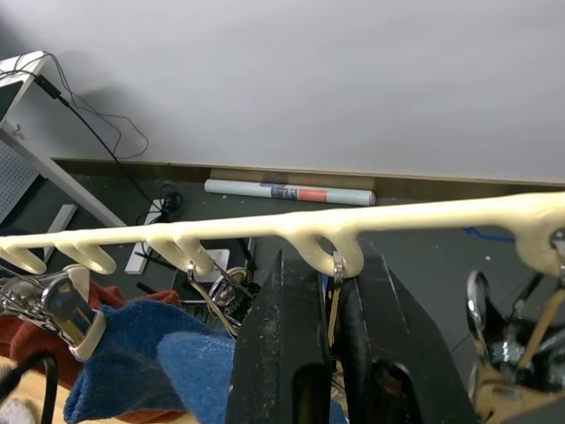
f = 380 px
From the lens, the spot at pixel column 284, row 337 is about 0.063 meters away.
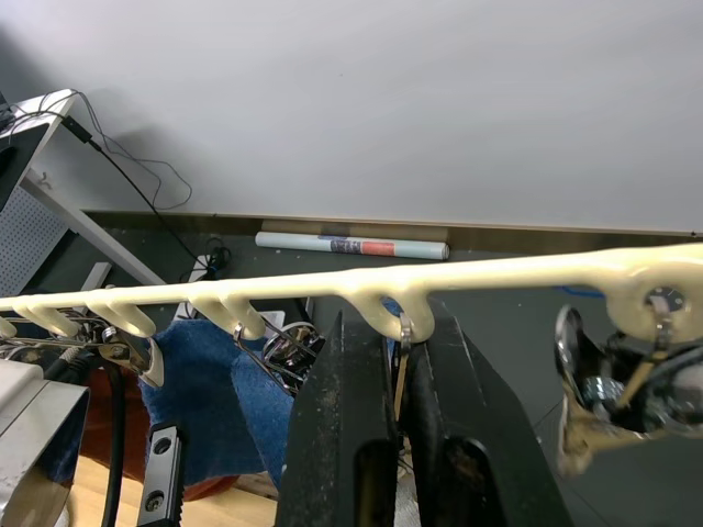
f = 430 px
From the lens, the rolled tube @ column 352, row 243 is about 1.264 meters away.
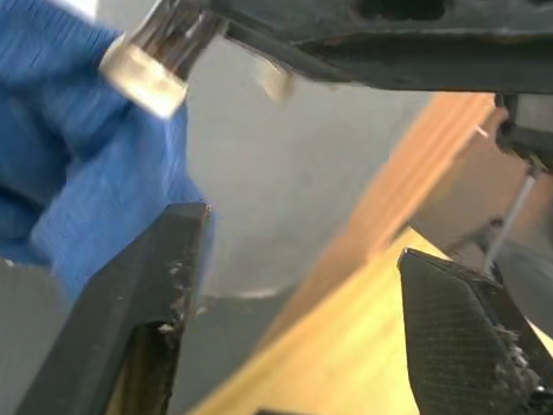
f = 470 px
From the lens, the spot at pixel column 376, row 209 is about 0.432 meters away.
